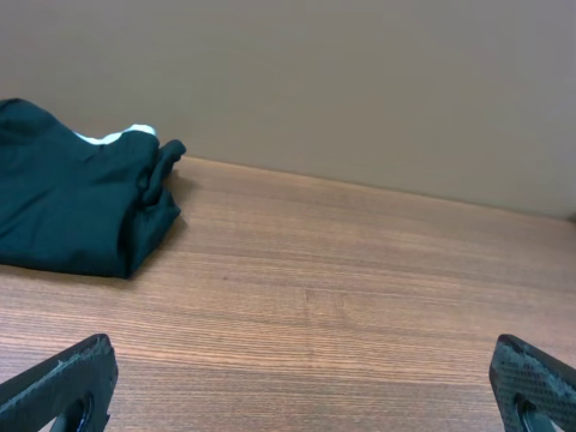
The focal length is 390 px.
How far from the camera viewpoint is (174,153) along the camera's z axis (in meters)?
0.479

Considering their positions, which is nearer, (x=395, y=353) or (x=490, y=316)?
(x=395, y=353)

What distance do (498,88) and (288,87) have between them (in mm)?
314

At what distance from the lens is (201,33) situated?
510 mm

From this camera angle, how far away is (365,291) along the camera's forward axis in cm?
40.5

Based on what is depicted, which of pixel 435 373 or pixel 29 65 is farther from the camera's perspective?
pixel 29 65

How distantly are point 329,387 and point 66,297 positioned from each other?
0.222 meters

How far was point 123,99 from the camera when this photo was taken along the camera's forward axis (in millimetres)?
556

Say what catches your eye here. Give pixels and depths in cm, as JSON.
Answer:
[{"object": "wall", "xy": [403, 83], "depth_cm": 55.6}]

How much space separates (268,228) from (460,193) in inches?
15.05

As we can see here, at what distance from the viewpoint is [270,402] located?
0.275 metres

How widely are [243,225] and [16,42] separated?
0.378 m

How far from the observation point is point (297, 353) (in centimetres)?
31.8

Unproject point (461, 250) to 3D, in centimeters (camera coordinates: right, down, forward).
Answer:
(24.0, 4.7, 52.6)

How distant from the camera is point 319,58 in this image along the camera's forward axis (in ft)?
1.748

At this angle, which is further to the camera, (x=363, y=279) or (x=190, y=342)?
(x=363, y=279)

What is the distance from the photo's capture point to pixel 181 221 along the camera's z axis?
450mm

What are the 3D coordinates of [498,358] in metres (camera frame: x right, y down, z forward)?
(0.050, 0.034, 0.090)
